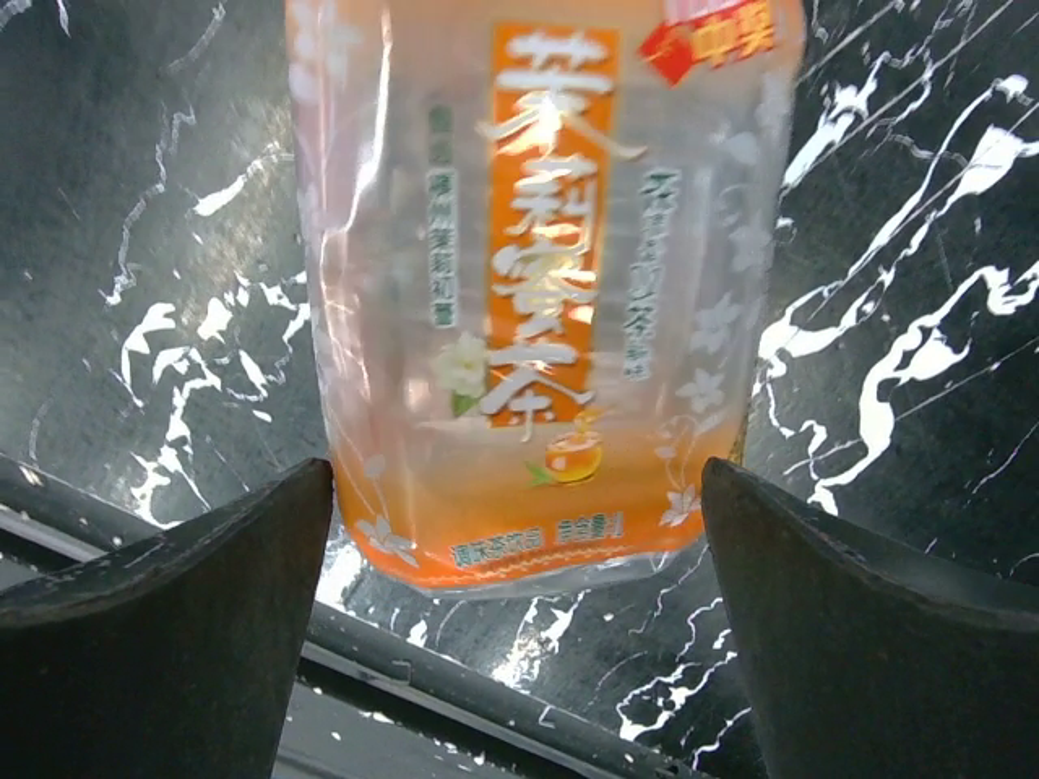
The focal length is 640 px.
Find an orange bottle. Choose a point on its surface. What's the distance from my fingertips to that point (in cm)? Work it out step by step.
Where the fingertips would meet: at (518, 479), depth ≈ 14.9 cm
Orange bottle: at (536, 291), depth ≈ 12.0 cm
Forward = object depth − fingertip depth = 12.0 − 14.9 = -2.9 cm
Right of the fingertips ≈ 0.4 cm
Down from the fingertips ≈ -3.9 cm
Total distance = √(forward² + right² + down²) = √((-2.9)² + 0.4² + (-3.9)²) = 4.9 cm
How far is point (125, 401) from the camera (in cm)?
21.6
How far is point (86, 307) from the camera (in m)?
0.203
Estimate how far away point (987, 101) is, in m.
0.179
